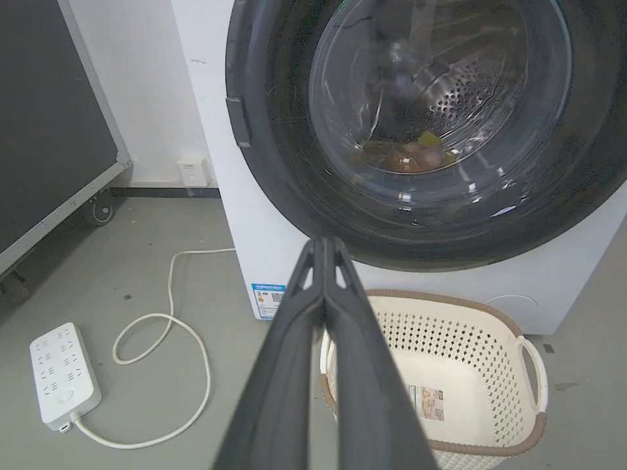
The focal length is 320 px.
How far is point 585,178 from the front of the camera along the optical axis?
0.364 meters

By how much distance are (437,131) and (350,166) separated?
0.430 ft

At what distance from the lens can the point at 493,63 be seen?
1.200 feet

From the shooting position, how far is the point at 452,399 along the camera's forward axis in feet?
1.831

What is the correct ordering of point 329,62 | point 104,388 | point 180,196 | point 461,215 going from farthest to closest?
point 180,196 → point 104,388 → point 461,215 → point 329,62

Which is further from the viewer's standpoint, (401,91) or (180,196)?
(180,196)

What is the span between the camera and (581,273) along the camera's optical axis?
50.1 centimetres

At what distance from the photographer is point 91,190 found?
3.348 feet

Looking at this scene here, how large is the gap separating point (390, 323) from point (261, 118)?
0.436 m

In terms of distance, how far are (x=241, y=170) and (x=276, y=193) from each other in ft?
0.223

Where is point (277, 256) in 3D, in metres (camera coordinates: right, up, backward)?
(-0.064, -0.039, -0.580)

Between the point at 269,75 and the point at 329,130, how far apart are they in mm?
111

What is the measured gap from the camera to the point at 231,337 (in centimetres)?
71.5

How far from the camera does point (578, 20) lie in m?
0.290

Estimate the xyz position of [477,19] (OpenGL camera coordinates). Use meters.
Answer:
(0.184, 0.243, -0.336)

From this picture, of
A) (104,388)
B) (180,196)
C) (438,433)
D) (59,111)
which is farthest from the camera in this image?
(180,196)

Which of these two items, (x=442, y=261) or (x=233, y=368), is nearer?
(x=442, y=261)

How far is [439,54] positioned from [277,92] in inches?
8.04

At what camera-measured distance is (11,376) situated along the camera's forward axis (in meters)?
0.691

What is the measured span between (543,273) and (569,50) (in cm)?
34.9

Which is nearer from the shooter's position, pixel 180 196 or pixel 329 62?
pixel 329 62

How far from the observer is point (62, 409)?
593 millimetres

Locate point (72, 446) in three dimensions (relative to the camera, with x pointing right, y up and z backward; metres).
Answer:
(-0.429, -0.376, -0.568)
